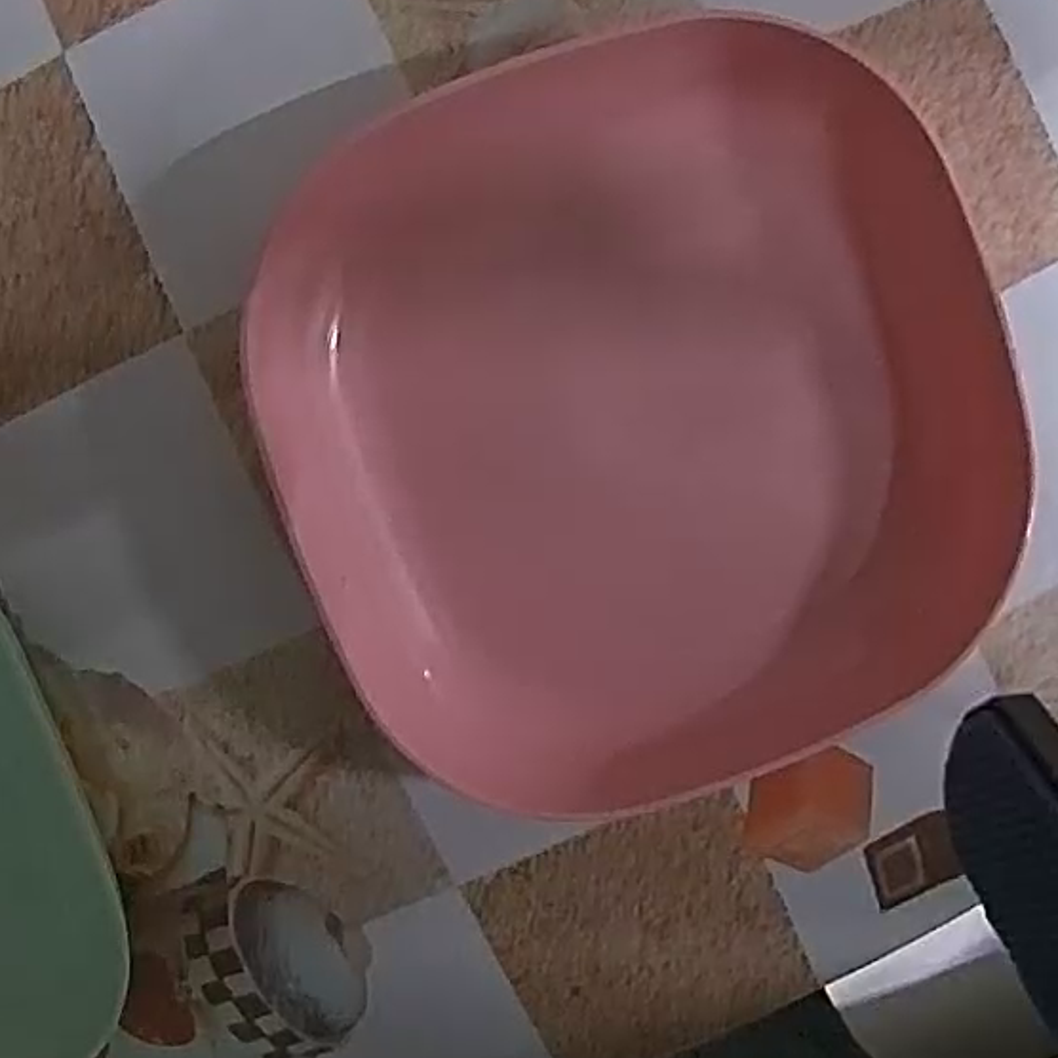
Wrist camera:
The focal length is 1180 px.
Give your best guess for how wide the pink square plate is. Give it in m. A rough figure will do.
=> Something like 0.15 m.
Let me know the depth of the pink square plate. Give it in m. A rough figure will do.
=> The pink square plate sits about 0.24 m away.
